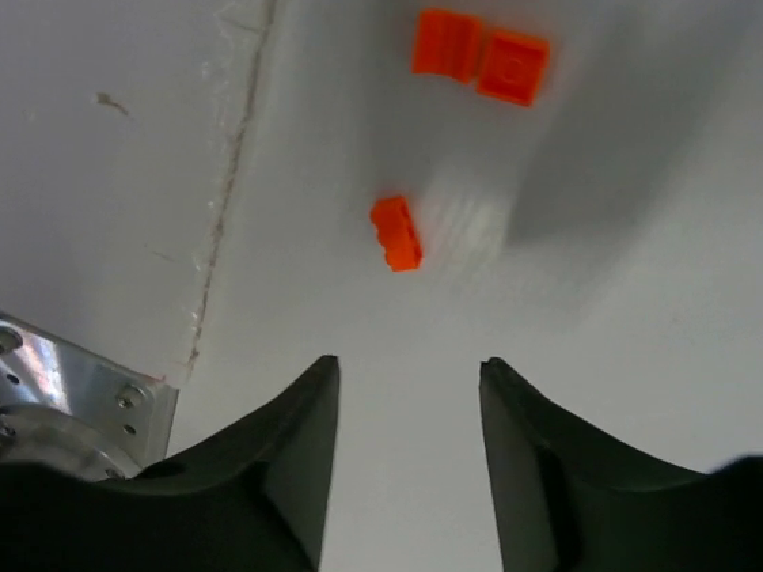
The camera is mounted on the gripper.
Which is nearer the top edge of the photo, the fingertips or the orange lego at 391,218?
The orange lego at 391,218 is closer to the top edge than the fingertips.
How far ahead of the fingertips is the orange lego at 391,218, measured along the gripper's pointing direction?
About 0.049 m.
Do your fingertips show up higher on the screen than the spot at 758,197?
No.
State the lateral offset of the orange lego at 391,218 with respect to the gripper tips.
Estimate: 0.005 m to the left.
